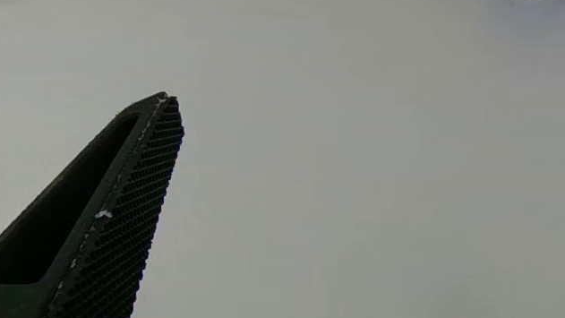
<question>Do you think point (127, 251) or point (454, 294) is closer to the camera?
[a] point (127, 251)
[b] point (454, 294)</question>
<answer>[a]</answer>
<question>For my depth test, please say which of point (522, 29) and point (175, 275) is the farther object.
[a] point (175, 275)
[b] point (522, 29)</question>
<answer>[b]</answer>
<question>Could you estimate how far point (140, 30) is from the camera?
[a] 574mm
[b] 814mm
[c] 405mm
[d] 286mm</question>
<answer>[c]</answer>
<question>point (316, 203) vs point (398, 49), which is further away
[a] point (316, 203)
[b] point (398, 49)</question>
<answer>[b]</answer>
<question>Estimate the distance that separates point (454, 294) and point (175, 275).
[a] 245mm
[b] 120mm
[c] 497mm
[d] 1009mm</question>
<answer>[b]</answer>
